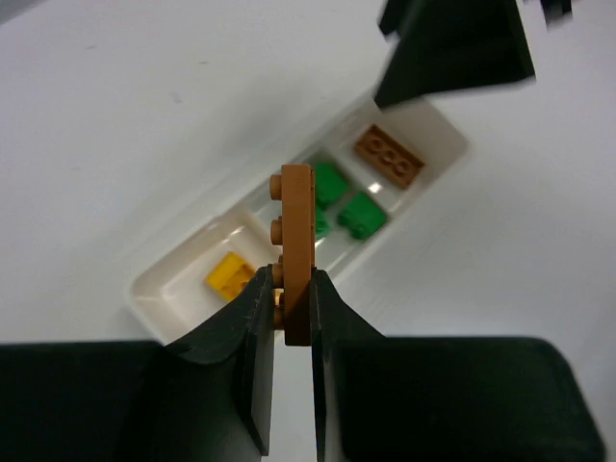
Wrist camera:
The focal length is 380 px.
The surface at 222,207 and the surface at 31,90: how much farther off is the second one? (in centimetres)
roughly 5.8 cm
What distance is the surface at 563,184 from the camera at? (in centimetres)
roughly 38.6 cm
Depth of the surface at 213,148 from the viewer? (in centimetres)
roughly 33.5 cm
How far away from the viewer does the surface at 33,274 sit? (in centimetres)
roughly 28.8 cm
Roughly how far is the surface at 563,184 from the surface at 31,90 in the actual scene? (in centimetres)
roughly 51.1 cm
